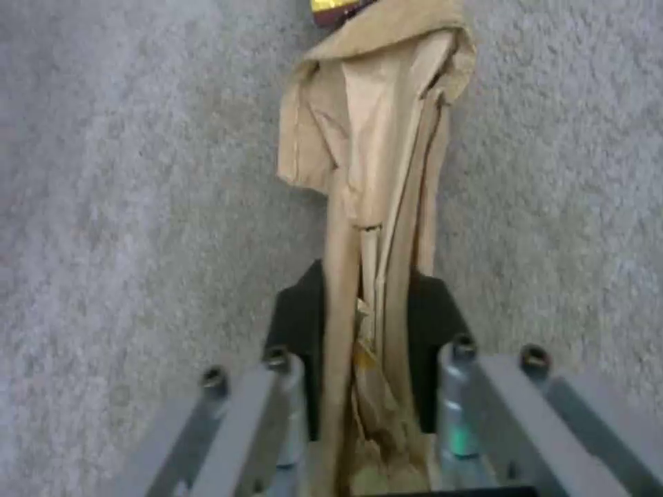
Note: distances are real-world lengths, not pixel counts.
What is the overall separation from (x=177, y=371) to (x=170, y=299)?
0.091 feet

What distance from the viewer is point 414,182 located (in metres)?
0.115

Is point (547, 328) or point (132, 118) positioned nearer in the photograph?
point (547, 328)

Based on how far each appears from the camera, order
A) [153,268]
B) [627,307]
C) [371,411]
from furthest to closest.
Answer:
[153,268] > [627,307] > [371,411]

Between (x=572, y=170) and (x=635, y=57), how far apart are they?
0.166 feet

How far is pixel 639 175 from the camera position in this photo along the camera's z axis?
151 millimetres

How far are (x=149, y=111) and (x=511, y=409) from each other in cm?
20.7

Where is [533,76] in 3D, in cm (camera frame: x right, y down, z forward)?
(9.8, -6.1, 16.4)

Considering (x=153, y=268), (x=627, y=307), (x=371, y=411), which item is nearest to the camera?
(x=371, y=411)

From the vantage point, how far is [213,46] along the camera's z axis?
0.194m

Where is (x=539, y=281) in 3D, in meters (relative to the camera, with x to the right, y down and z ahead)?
(0.093, 0.012, 0.152)

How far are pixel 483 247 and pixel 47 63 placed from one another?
10.55 inches

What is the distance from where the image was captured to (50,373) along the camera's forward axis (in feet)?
0.599

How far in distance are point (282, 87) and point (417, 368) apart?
0.136 meters

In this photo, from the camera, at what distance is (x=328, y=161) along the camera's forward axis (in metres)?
0.135

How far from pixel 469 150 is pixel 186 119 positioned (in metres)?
0.151

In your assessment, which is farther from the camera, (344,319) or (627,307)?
(627,307)

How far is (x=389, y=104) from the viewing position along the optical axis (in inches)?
4.62

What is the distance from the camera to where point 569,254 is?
15.1 centimetres

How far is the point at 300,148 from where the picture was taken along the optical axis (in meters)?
0.135

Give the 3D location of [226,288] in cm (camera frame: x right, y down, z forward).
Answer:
(-5.4, 1.7, 17.3)

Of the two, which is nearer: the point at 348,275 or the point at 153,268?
the point at 348,275

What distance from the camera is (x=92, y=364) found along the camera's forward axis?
0.588 ft
